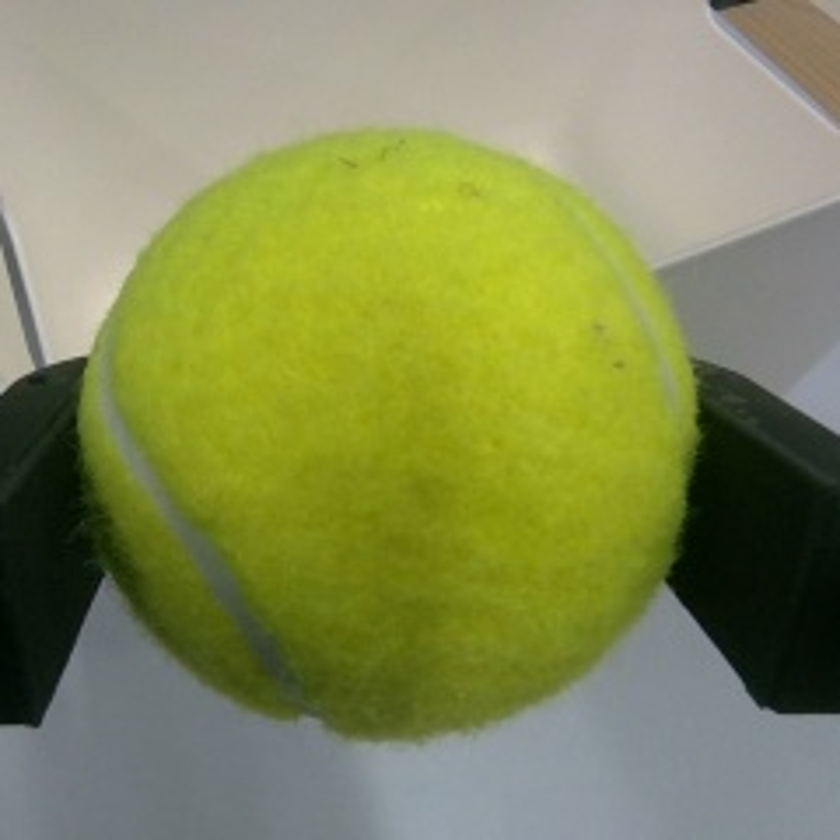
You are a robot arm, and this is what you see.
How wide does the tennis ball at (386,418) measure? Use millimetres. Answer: 64
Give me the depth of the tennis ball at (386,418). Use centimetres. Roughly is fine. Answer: 7
